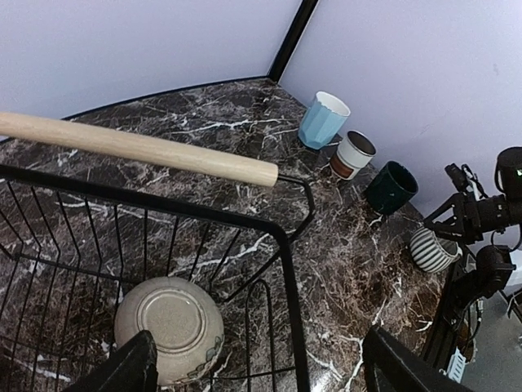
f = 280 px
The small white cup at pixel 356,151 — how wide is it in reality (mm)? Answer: about 71 millimetres
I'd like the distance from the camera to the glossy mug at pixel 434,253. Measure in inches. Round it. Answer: about 18 inches
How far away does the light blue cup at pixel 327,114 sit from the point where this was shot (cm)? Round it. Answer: about 52 centimetres
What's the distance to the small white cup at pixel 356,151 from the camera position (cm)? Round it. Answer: about 52 centimetres
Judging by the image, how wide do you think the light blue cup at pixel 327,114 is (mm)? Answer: about 74 millimetres
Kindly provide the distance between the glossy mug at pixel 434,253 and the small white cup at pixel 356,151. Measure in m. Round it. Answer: about 0.25 metres
